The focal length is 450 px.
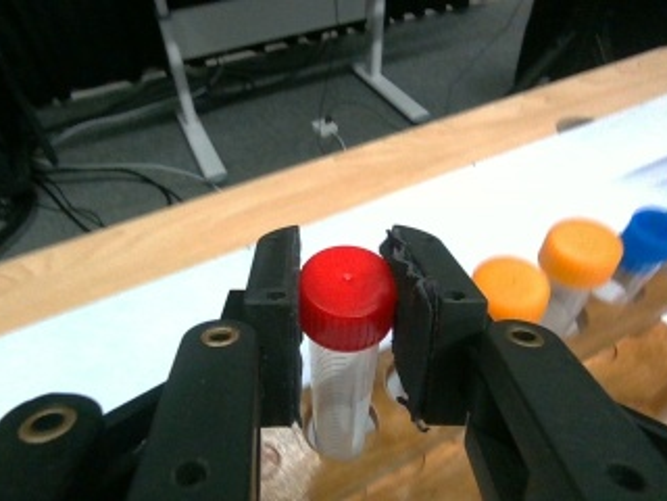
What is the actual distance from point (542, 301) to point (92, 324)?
0.255m

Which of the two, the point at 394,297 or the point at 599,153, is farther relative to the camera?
the point at 599,153

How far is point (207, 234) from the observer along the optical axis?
35.9 centimetres

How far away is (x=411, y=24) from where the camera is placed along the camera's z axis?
228.7 cm

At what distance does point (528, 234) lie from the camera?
32.6 centimetres

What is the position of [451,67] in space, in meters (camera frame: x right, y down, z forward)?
(0.488, -0.762, 1.924)

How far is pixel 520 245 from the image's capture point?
318mm

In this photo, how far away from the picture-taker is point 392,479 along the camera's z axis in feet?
0.642

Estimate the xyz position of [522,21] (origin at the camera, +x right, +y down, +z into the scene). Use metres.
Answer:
(0.914, -1.112, 2.259)

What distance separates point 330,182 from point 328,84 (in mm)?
1569

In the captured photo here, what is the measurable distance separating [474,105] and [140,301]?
1.644 metres

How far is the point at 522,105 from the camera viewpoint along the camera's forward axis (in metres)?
0.493

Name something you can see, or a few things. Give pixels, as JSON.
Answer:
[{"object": "plastic tube", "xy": [342, 391]}]

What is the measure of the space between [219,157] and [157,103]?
20.03 inches

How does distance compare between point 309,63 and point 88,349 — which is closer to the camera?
point 88,349

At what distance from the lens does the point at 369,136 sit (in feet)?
5.119

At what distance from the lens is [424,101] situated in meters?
1.723
